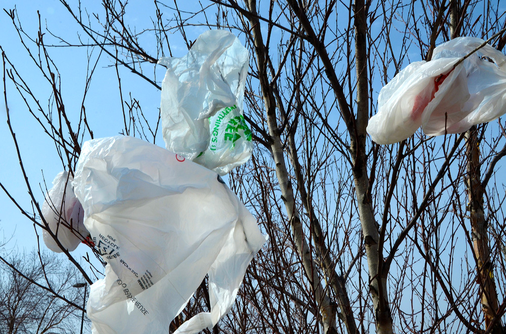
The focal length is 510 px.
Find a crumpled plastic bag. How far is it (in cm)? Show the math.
Pixel: (208, 102)
Edge pixels: (207, 31), (209, 168)
Span in pixels = √((209 - 207)² + (168 - 31)²) = 137 px
Physical span ≈ 34.0 cm
Distance = focal length × physical span / span in pixels = 510 × 34.0 / 137 = 126.6 cm
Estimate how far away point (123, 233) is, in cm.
111.9
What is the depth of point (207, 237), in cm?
118.8
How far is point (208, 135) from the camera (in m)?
1.259
